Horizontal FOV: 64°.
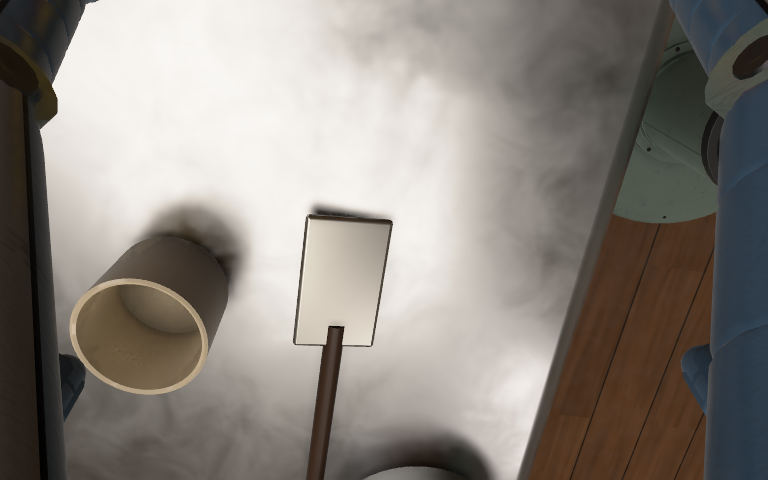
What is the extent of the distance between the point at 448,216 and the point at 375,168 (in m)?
0.065

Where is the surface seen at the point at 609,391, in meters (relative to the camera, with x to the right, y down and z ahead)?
(0.566, 0.380, 1.556)

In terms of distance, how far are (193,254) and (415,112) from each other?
18.7cm

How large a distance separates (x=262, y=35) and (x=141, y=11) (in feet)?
0.255

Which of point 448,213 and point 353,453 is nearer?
point 448,213

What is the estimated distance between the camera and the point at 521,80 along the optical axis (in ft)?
1.370

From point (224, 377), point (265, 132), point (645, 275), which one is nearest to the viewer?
point (265, 132)

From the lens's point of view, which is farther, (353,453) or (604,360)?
(604,360)

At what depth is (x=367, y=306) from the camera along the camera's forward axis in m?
0.478

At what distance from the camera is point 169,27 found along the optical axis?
40.2cm

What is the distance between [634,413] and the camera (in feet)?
5.199

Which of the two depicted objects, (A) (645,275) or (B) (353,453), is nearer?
(B) (353,453)

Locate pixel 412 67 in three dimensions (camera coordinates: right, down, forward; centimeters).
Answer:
(1.9, -11.5, 41.3)

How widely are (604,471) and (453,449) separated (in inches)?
51.59

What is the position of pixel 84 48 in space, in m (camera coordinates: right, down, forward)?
(-0.196, -0.126, 0.407)

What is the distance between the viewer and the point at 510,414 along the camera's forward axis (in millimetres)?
531

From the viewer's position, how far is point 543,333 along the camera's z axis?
49.8cm

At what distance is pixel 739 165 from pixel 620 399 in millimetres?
1659

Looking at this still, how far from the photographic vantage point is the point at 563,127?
43.1cm

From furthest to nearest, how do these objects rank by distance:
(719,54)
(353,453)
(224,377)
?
(353,453), (224,377), (719,54)

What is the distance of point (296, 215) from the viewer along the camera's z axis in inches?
17.93

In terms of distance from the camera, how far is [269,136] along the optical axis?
0.431 m
